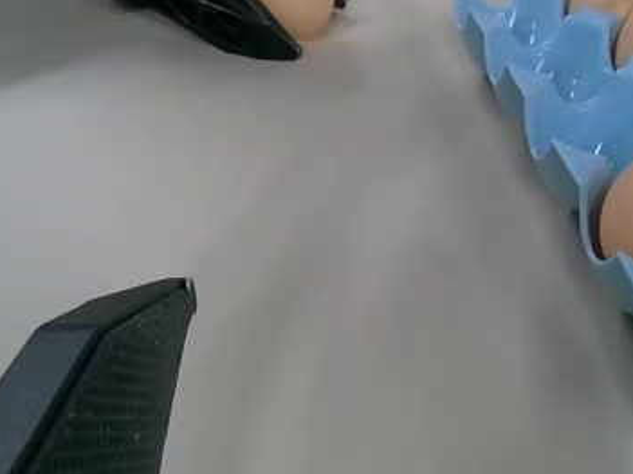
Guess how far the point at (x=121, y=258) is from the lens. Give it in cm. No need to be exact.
21
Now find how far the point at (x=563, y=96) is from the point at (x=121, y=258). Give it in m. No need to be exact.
0.17
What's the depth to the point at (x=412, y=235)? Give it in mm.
222
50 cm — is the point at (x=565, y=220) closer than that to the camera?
yes
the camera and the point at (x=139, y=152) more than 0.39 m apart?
no
